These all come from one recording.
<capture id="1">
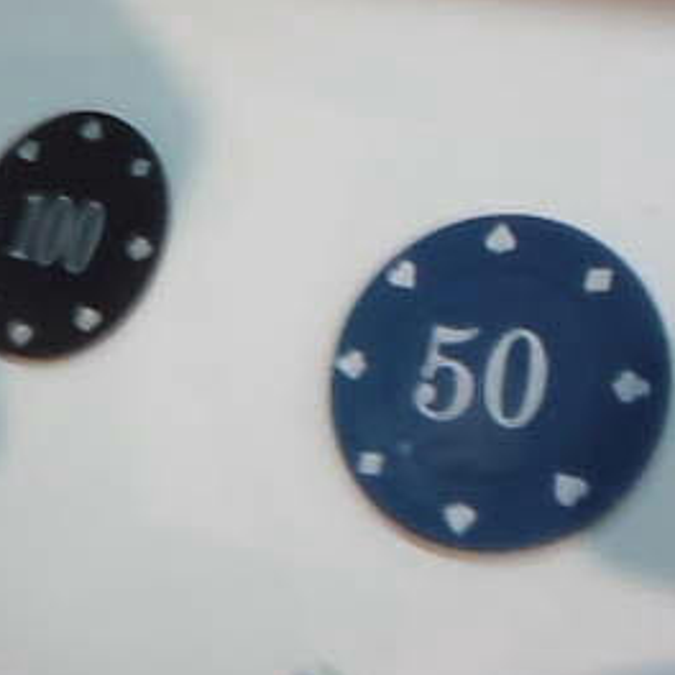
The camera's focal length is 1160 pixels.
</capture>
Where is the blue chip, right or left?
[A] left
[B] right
B
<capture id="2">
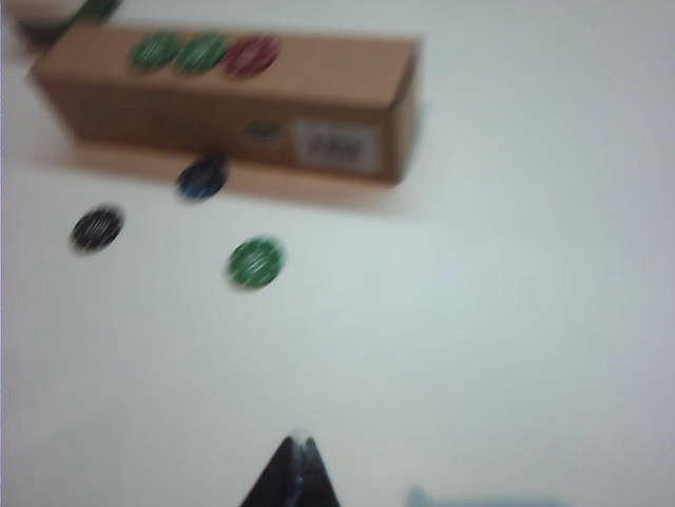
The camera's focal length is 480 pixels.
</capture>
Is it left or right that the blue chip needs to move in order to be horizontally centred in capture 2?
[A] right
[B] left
A
